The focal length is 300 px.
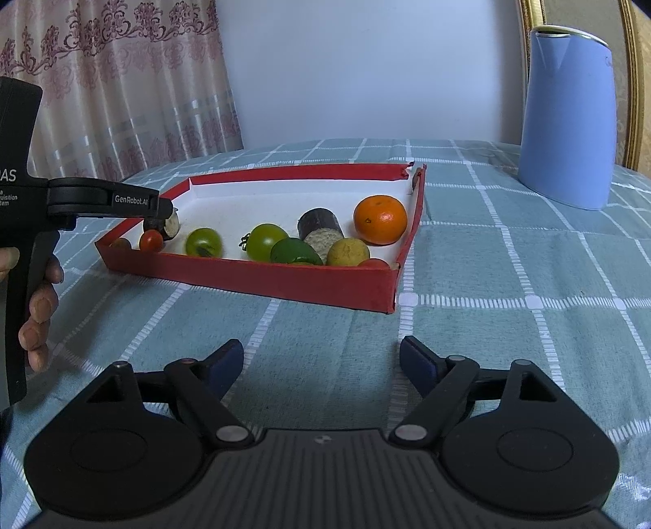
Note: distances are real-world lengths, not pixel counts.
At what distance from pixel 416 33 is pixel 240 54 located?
2.479ft

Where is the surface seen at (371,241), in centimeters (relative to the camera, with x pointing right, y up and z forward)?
(3.9, 2.3, 23.9)

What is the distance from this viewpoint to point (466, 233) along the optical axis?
0.816ft

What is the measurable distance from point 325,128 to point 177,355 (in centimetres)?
111.9

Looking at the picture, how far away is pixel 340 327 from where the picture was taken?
18.2cm

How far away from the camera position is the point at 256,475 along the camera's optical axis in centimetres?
4.5

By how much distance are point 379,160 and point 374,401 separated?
0.39 metres

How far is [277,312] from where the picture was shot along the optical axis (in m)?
0.20

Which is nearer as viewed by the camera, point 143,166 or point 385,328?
point 385,328

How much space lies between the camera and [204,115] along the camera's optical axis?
1.19m

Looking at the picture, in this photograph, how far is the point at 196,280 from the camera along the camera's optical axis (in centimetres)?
22.8

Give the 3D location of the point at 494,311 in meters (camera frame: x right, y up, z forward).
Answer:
(0.110, -0.026, 0.171)

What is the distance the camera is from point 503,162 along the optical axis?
0.41 meters

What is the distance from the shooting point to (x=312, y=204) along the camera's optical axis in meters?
0.33

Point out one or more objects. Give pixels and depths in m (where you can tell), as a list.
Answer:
- red-rimmed white tray [252, 281]: 0.203 m
- green tomato [204, 242]: 0.241 m
- checked teal tablecloth [509, 285]: 0.188 m
- blue pitcher [568, 118]
- red cherry tomato [151, 240]: 0.279 m

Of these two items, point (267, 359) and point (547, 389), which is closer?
point (547, 389)

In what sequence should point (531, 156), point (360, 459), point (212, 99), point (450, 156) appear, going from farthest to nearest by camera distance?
point (212, 99) → point (450, 156) → point (531, 156) → point (360, 459)
